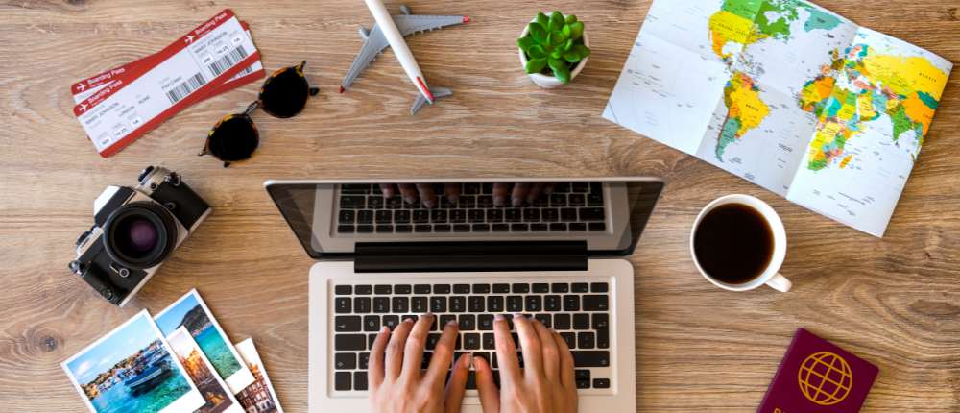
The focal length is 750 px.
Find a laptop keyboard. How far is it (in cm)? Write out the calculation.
Pixel: (472, 321)
Endpoints: (334, 323), (609, 321)
Size in pixels = √((609 − 334)² + (323 − 321)²) = 275 px
True size ≈ 26.5 cm
Distance = focal length × true size ÷ size in pixels = 750 × 26.5 ÷ 275 = 72.3 cm
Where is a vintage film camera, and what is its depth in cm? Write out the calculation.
Pixel: (136, 232)
Endpoints: (88, 283), (183, 182)
Size in pixels = √((183 − 88)² + (283 − 182)²) = 139 px
True size ≈ 13.4 cm
Distance = focal length × true size ÷ size in pixels = 750 × 13.4 ÷ 139 = 72.3 cm
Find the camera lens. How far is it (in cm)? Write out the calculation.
Pixel: (139, 234)
Endpoints: (104, 243), (176, 227)
Size in pixels = √((176 − 104)² + (243 − 227)²) = 74 px
True size ≈ 7.0 cm
Distance = focal length × true size ÷ size in pixels = 750 × 7.0 ÷ 74 = 70.9 cm
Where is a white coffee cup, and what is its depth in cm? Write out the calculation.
Pixel: (775, 258)
Endpoints: (719, 198), (784, 292)
Size in pixels = √((784 − 719)² + (292 − 198)²) = 114 px
True size ≈ 10.7 cm
Distance = focal length × true size ÷ size in pixels = 750 × 10.7 ÷ 114 = 70.4 cm
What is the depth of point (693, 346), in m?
0.738
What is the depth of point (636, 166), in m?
0.746
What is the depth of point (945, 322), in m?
0.739
